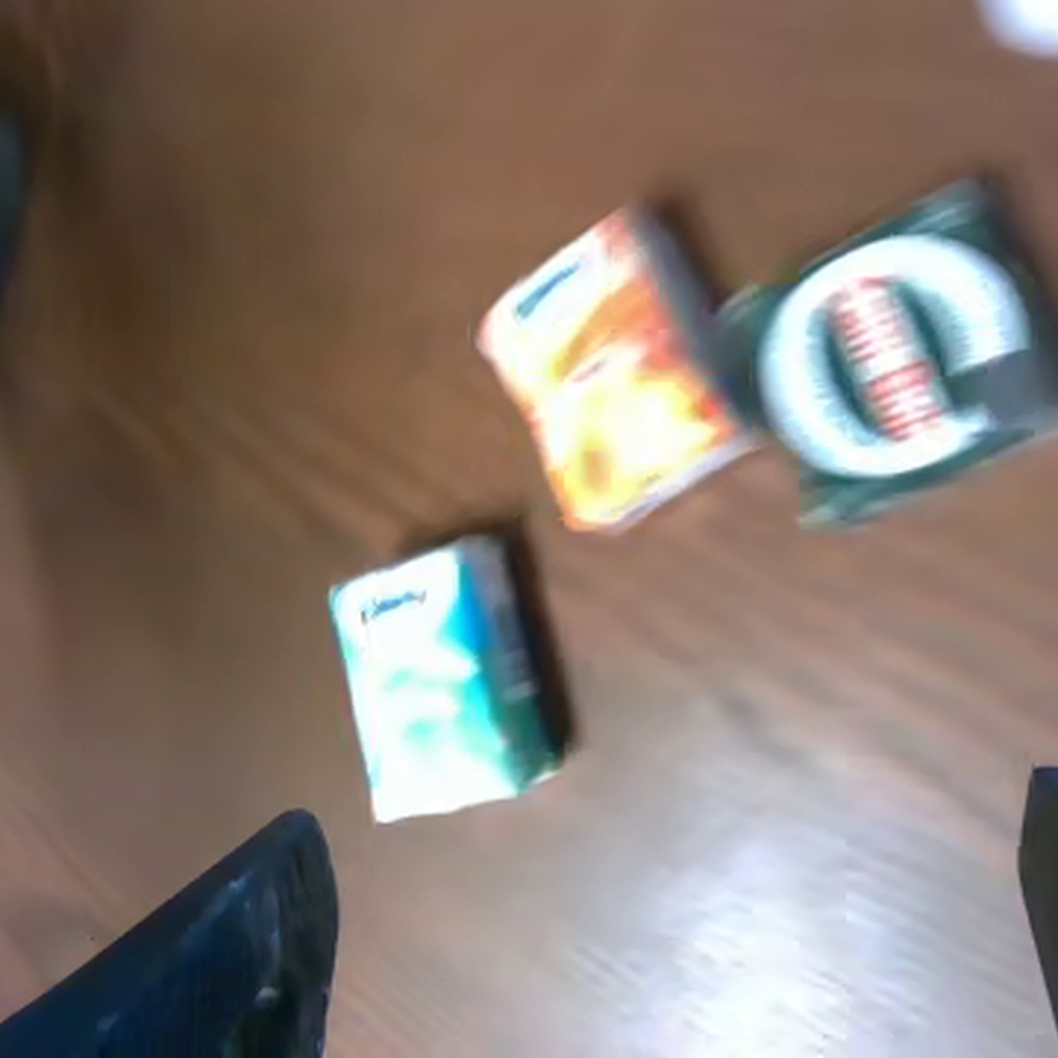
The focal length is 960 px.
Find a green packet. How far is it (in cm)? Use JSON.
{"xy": [897, 354], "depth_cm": 22.7}
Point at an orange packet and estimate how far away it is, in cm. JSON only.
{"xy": [595, 327], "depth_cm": 25.4}
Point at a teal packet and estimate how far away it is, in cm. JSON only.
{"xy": [427, 615], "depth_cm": 27.8}
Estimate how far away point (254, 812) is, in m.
0.35
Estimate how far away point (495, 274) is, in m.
0.31
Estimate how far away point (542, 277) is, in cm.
26.5
